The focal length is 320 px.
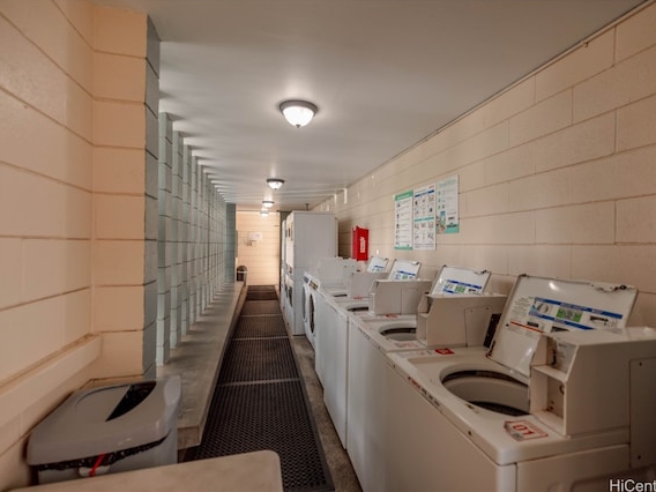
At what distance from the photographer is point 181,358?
8.84 feet

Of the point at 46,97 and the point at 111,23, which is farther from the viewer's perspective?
the point at 111,23

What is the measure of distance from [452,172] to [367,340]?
148cm

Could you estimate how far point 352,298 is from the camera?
3.04 metres

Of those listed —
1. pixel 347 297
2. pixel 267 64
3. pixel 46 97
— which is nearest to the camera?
pixel 46 97

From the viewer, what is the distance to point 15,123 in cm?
96

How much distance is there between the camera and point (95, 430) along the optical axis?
40.3 inches

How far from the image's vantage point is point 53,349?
1.15 m

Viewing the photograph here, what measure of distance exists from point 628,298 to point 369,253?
3178 millimetres

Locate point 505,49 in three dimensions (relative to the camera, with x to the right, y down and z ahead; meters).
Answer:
(0.87, -0.96, 1.55)

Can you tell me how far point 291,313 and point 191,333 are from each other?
1.88 metres

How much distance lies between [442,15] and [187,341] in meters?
3.24

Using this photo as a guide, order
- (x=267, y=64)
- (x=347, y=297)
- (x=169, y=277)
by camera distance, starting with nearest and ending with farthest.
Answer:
(x=267, y=64) → (x=169, y=277) → (x=347, y=297)

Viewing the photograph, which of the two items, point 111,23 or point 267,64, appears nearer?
point 111,23

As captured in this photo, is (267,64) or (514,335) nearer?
(514,335)

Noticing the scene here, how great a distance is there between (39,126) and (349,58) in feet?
4.45

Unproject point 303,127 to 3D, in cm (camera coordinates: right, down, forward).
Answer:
(-21, -103, 279)

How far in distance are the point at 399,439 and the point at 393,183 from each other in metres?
2.73

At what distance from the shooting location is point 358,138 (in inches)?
118

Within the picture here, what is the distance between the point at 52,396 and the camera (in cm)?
115

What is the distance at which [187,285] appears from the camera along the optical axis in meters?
3.47

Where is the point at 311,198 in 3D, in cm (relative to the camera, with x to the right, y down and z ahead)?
(-34, -103, 692)

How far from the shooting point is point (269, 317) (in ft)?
19.7
